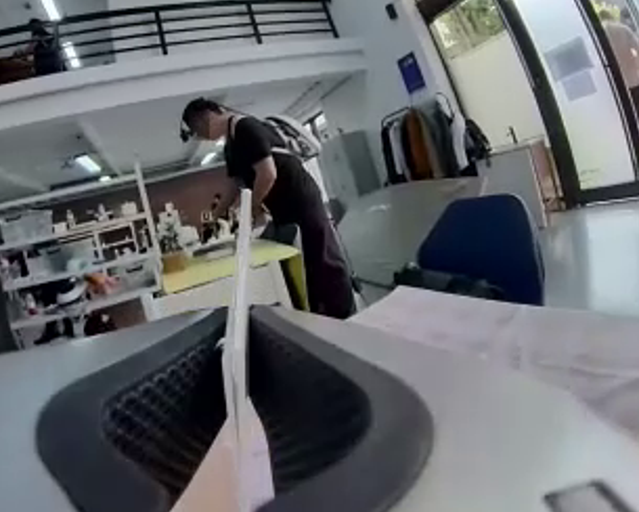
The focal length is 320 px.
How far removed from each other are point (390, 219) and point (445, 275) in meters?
2.329

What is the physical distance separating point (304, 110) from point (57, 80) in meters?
4.370

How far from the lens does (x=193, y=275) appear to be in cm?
153.2

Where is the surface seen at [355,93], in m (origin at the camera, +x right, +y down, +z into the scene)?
(0.617, -2.376, 4.366)

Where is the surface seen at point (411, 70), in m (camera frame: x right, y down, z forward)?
(1.218, -2.149, 3.411)

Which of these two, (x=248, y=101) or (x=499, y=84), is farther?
(x=248, y=101)

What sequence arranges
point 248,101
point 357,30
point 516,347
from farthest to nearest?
1. point 248,101
2. point 357,30
3. point 516,347

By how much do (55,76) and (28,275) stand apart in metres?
2.250

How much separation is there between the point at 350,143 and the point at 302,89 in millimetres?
1299

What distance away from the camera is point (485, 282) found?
87.3 centimetres

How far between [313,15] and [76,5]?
4.618 metres

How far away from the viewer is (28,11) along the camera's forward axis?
3.076 metres

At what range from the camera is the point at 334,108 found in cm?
490.7

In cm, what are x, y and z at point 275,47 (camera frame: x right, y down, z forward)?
(-45.7, -249.3, 324.0)

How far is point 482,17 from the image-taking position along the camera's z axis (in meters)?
2.713

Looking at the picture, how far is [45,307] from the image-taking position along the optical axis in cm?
278.4

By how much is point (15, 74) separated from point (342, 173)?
15.709ft

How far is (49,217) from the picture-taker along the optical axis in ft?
9.107

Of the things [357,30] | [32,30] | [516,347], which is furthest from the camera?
[357,30]

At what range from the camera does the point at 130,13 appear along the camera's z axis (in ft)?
8.401

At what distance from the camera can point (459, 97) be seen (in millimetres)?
3419

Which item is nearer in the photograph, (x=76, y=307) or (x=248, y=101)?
(x=76, y=307)
